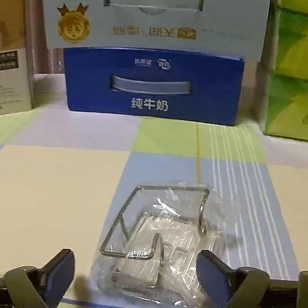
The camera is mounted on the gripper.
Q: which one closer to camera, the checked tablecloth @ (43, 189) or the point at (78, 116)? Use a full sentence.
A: Checking the checked tablecloth @ (43, 189) against the point at (78, 116), the one with less depth is the checked tablecloth @ (43, 189).
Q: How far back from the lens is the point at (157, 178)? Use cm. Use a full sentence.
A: The point at (157, 178) sits 26 cm from the camera.
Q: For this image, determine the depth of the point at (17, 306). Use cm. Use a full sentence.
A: From the lens, the point at (17, 306) is about 6 cm away.
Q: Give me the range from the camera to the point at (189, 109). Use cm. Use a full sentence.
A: The camera is separated from the point at (189, 109) by 37 cm.
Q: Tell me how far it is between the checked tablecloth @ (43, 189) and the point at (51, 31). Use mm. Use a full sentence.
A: A straight line from the checked tablecloth @ (43, 189) to the point at (51, 31) would be 212 mm long.
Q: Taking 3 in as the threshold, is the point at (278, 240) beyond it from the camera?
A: yes
